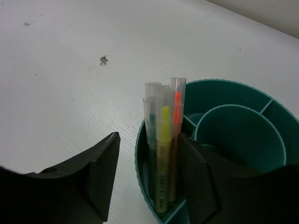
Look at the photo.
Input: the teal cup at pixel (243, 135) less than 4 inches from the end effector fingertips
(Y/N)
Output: Y
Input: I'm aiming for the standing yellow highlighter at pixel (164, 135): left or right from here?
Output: Right
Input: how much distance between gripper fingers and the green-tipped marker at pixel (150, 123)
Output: 1.4 centimeters
